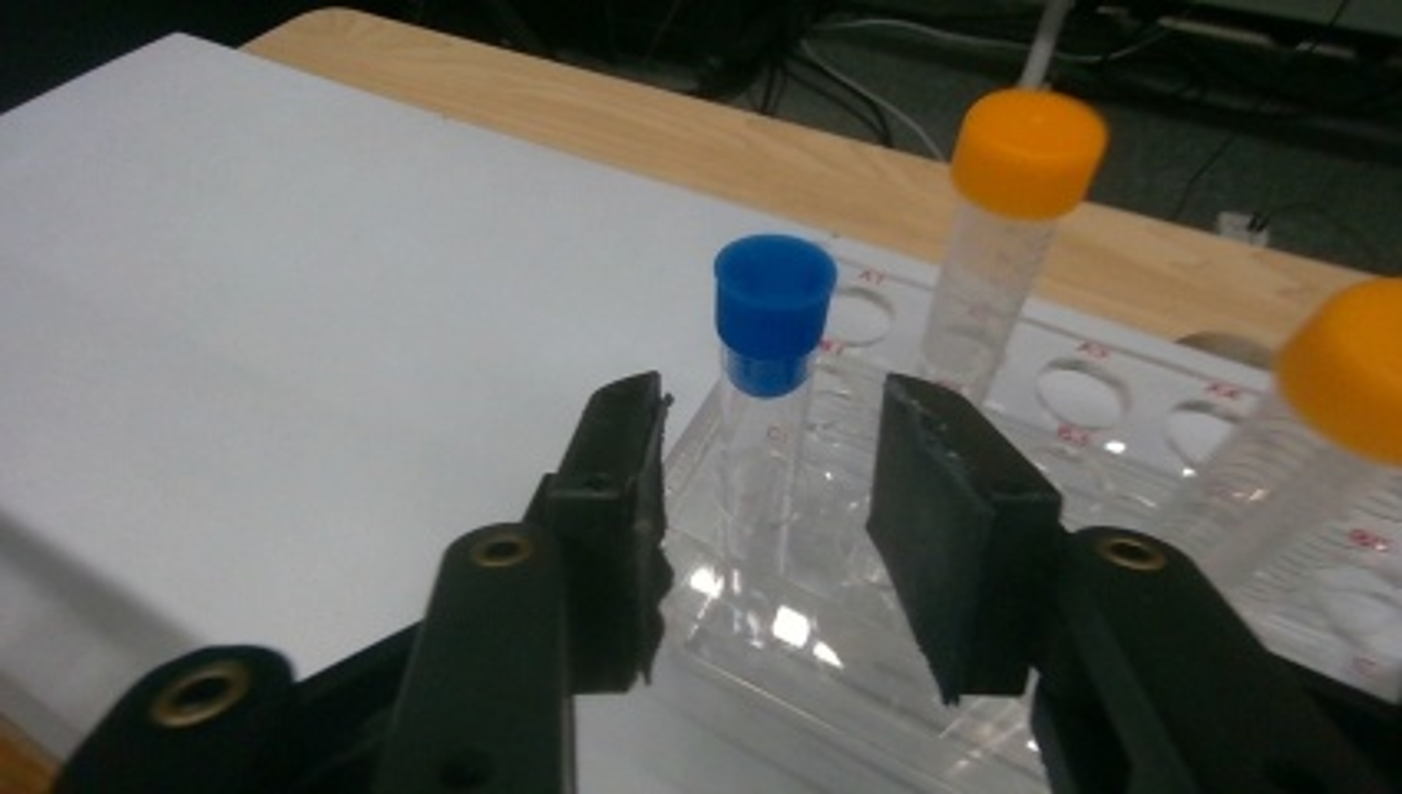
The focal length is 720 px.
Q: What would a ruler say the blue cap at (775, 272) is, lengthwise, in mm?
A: It's about 23 millimeters long.
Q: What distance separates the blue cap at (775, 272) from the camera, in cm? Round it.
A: Close to 10 centimeters.
